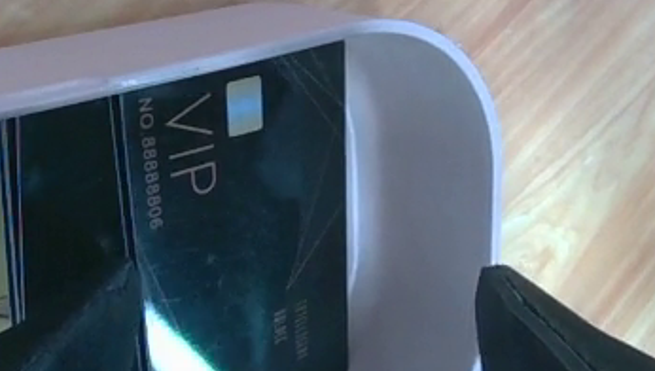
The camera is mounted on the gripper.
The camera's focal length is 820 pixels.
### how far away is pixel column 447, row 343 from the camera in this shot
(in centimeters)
about 18.5 cm

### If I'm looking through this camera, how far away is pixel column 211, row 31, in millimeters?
about 147 mm

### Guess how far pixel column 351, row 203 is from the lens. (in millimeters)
about 192 mm

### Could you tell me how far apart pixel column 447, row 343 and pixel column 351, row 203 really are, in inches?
about 1.5 in

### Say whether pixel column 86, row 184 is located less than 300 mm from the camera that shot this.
yes

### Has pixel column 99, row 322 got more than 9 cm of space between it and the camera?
yes

